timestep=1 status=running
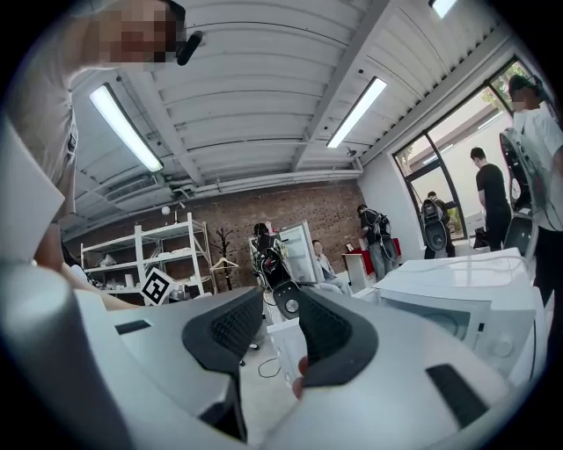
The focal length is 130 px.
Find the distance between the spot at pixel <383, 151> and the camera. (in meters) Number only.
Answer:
2.45
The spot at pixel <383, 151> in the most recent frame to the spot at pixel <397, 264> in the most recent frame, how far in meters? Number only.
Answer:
2.68
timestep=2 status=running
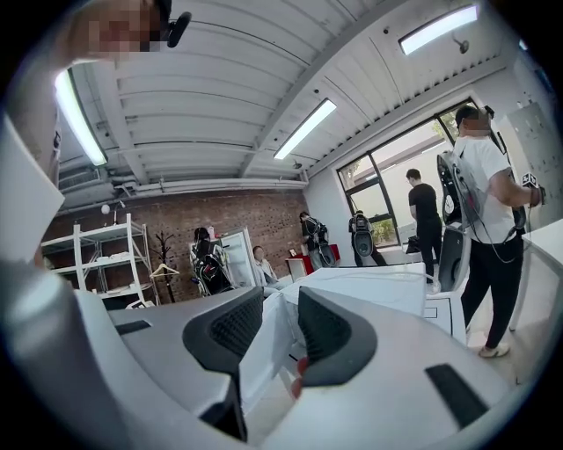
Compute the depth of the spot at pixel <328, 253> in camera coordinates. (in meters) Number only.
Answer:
2.47
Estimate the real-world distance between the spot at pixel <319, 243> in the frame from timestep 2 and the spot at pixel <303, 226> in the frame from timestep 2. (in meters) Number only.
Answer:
0.47
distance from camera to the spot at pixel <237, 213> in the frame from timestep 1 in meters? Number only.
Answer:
2.63
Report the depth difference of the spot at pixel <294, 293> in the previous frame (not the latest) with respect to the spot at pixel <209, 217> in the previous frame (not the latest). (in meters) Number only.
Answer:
-1.10
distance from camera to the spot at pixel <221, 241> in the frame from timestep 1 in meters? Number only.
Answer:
2.44
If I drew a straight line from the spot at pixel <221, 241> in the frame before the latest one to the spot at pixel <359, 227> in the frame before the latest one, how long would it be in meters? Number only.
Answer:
3.22
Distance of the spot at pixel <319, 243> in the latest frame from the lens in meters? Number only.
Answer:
2.48
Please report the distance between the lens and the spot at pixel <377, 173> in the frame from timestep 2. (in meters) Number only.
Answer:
2.49
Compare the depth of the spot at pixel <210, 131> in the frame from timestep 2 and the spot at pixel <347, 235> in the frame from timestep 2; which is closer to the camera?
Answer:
spot at pixel <210, 131> in the frame from timestep 2
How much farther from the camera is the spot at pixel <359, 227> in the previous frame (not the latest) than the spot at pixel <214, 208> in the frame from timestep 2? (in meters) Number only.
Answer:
0.52
